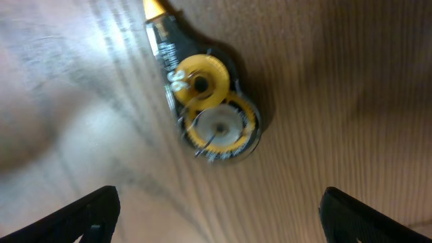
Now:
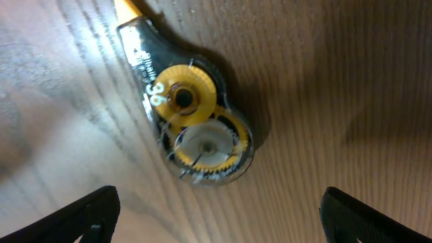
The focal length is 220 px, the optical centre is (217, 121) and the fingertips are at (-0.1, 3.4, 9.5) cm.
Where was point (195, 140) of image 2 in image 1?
[209, 123]
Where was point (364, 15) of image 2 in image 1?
[355, 13]
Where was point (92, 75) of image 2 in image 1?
[118, 65]
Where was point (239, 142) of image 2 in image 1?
[248, 124]
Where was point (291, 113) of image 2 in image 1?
[293, 98]
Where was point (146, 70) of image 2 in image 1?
[169, 59]
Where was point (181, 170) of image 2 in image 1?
[195, 151]
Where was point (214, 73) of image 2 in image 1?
[228, 62]
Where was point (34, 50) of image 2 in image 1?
[67, 43]
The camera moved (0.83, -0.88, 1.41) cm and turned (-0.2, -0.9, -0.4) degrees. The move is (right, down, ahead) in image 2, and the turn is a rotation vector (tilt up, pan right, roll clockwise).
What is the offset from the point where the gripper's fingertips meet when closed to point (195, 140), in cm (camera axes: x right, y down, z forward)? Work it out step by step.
Same point in image 1: (209, 123)
Lens distortion: small
Without the rotation = (209, 123) rotated by (0.2, 0.9, 0.4) degrees = (212, 122)
Disparity in y = 122 − 140 = -18 px
Pixels from centre = 122 − 121 = 1 px
Depth = (focal length × move down − pixels from centre × move ahead) ÷ disparity = (220 × (-0.88) − 1 × 1.41) ÷ (-18) = (-193.6 − 1.41) ÷ (-18) = -195.01 ÷ (-18) = 10.8 cm
Right of the camera = (x − centre x) × depth ÷ focal length = (195 − 217) × 10.8 ÷ 220 = -1.1 cm
Down from the camera = (y − centre y) × depth ÷ focal length = (140 − 121) × 10.8 ÷ 220 = 0.9 cm
Offset = (right, down, depth) − fingertips = (-1.1, 0.9, 10.8) − (-0.1, 3.4, 9.5) = (-1.0, -2.5, 1.3) cm
Between the fingers? no
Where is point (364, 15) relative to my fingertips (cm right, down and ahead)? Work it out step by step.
Same point in image 1: (355, 13)
Lens distortion: small
Without the rotation = (355, 13) rotated by (0.2, 0.9, 0.4) degrees = (361, 12)
Disparity in x = 361 − 364 = -3 px, too small to triangulate
Depth by eye ≈ 9.1 cm
Right of the camera = (x − centre x) × depth ÷ focal length = (364 − 217) × 9.1 ÷ 220 = 6.1 cm
Down from the camera = (y − centre y) × depth ÷ focal length = (15 − 121) × 9.1 ÷ 220 = -4.4 cm
Offset = (right, down, depth) − fingertips = (6.1, -4.4, 9.1) − (-0.1, 3.4, 9.5) = (6.2, -7.8, -0.4) cm
Between the fingers? no
